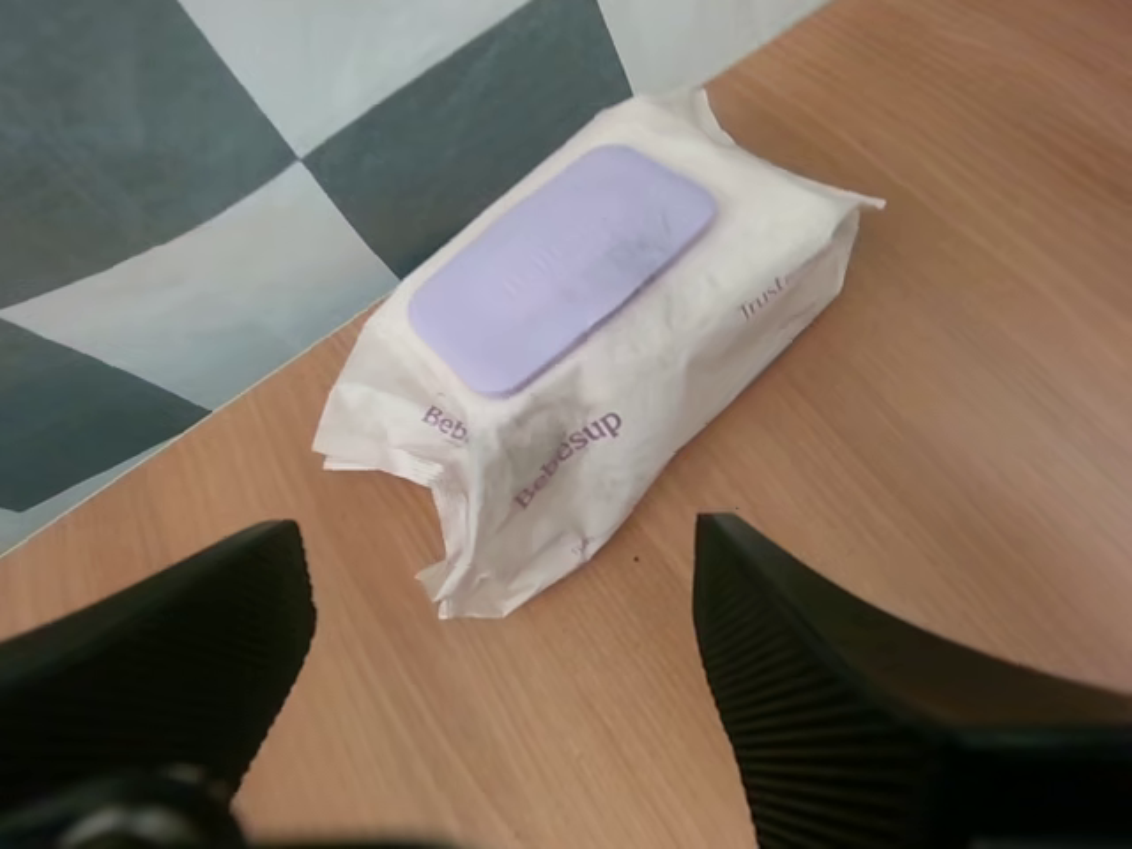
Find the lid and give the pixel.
<563, 266>

